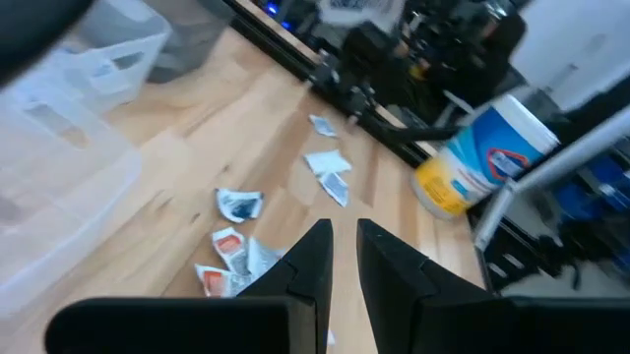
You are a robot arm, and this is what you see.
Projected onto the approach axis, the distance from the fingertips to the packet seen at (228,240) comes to 5.9 inches.
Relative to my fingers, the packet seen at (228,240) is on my left.
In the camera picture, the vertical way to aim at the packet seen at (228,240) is down.
